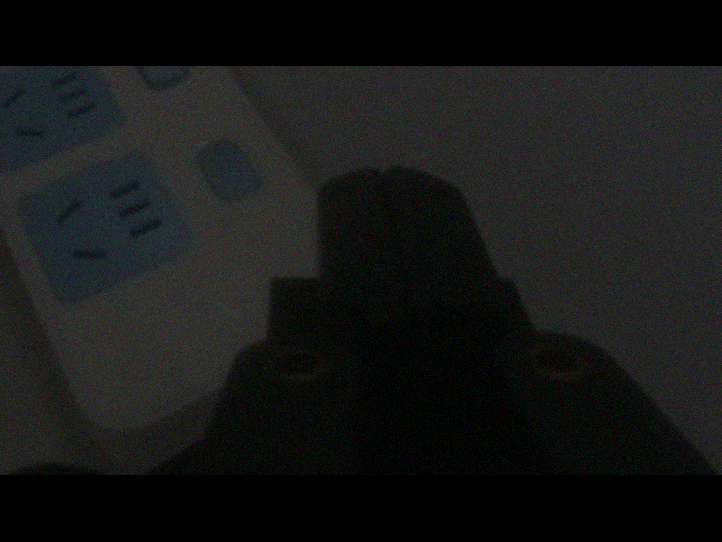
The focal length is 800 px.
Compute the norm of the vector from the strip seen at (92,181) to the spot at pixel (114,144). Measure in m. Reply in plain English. The 3D distance between the strip seen at (92,181) and the spot at pixel (114,144) comes to 0.012 m.
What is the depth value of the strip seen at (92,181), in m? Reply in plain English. Along the camera's viewing axis, the strip seen at (92,181) is 0.192 m out.
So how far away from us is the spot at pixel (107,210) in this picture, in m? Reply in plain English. The spot at pixel (107,210) appears at a camera distance of 0.188 m.
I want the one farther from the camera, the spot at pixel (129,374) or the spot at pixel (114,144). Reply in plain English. As for the spot at pixel (129,374) and the spot at pixel (114,144), the farther away is the spot at pixel (114,144).
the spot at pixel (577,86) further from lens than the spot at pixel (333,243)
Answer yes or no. yes
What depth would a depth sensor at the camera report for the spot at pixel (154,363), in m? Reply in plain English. In this image, the depth of the spot at pixel (154,363) is roughly 0.171 m.
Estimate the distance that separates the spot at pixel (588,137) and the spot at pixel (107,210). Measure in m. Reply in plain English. The distance from the spot at pixel (588,137) to the spot at pixel (107,210) is 0.148 m.
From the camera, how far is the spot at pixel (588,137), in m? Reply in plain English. The distance between the lens and the spot at pixel (588,137) is 0.249 m.
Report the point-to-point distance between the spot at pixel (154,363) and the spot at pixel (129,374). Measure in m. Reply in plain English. A straight line from the spot at pixel (154,363) to the spot at pixel (129,374) would be 0.006 m long.
